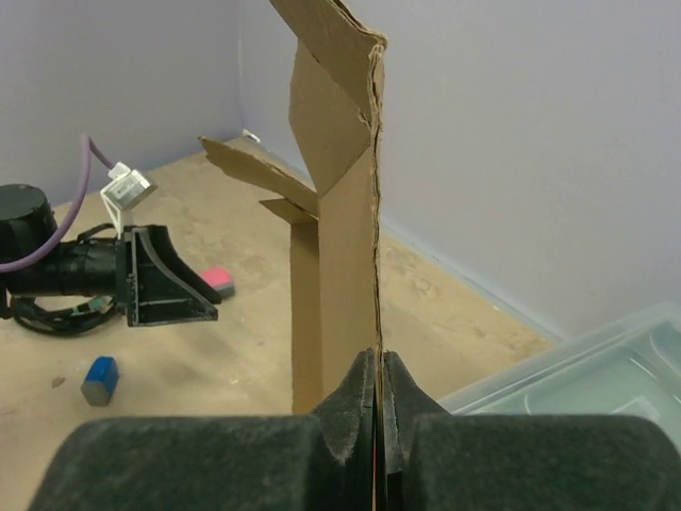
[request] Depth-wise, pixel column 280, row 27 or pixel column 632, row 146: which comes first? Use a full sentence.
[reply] Between pixel column 280, row 27 and pixel column 632, row 146, the one that comes first in depth is pixel column 632, row 146.
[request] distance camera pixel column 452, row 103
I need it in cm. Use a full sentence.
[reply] In this image, the depth of pixel column 452, row 103 is roughly 71.4 centimeters.
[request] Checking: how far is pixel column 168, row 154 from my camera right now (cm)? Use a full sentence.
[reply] Looking through the camera, pixel column 168, row 154 is about 102.1 centimeters away.
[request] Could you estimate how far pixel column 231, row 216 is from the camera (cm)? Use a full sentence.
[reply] Measured from the camera, pixel column 231, row 216 is 89.0 centimeters away.
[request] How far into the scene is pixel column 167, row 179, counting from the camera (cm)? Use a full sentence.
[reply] Seen from the camera, pixel column 167, row 179 lies at a depth of 95.3 centimeters.
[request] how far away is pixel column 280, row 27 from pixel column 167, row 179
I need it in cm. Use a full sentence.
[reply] The real-world distance between pixel column 167, row 179 and pixel column 280, row 27 is approximately 36.8 centimeters.
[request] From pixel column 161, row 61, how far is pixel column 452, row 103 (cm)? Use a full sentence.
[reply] A string stretched from pixel column 161, row 61 to pixel column 452, row 103 would measure 55.7 centimeters.
